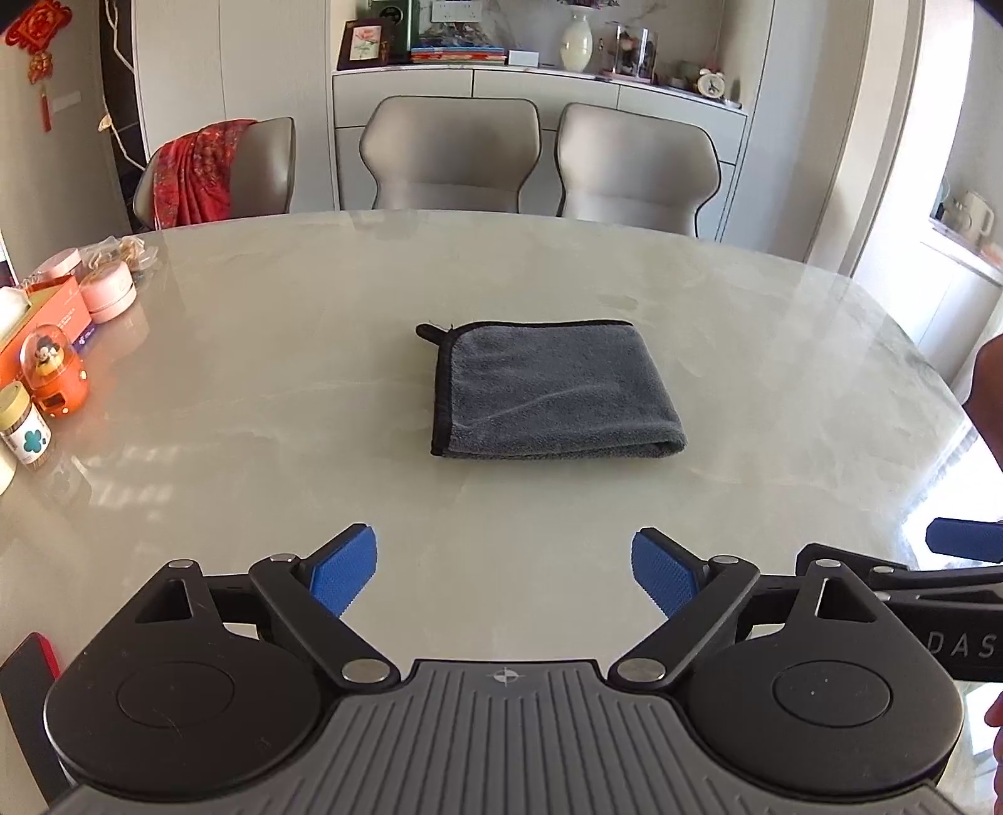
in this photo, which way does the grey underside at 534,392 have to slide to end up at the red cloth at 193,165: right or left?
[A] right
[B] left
B

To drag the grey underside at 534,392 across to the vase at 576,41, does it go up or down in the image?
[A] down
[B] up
B

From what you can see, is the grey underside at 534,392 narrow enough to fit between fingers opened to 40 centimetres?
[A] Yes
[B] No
A

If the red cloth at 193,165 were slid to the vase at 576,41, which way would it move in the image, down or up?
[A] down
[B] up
B

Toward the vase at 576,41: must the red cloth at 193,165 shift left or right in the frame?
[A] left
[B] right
B

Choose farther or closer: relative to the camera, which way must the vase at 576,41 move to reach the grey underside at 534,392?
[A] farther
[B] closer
B

